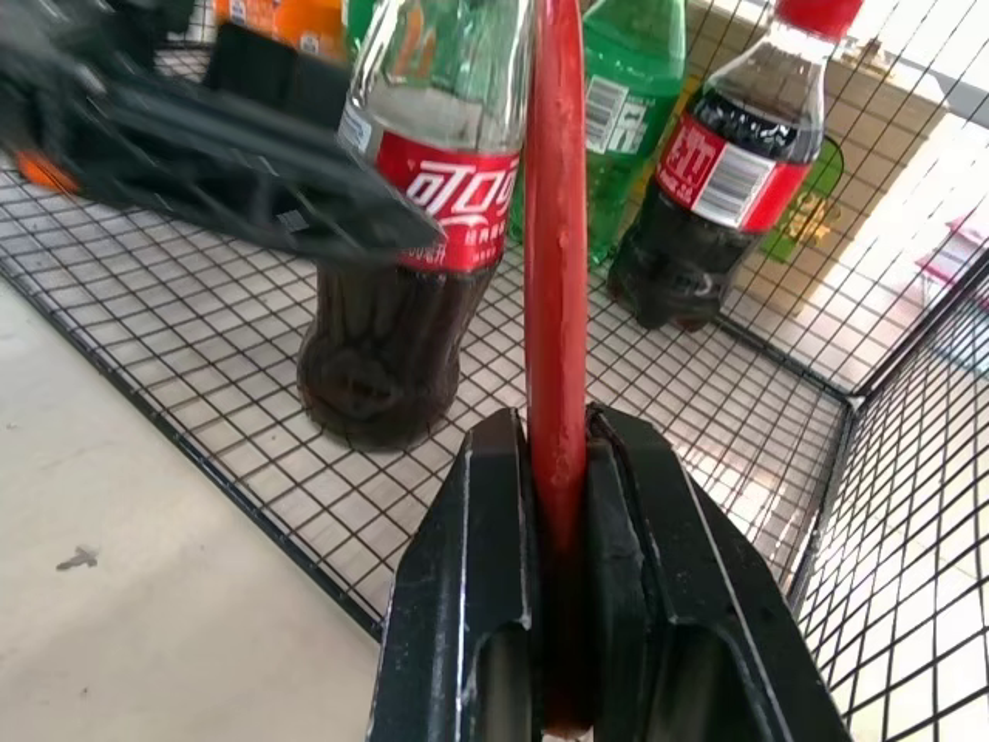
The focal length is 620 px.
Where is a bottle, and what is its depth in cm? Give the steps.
Position in the image: (744, 146)
Edges: (679, 122), (798, 188)
Span in the image = sqrt((798 - 679)^2 + (188 - 122)^2) = 136 px
Real span: about 6.0 cm
Distance from the camera = focal length * real span / span in the image = 620 * 6.0 / 136 = 27.4 cm
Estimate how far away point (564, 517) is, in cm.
7.0
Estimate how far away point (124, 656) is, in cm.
14.6
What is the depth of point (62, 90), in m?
0.117
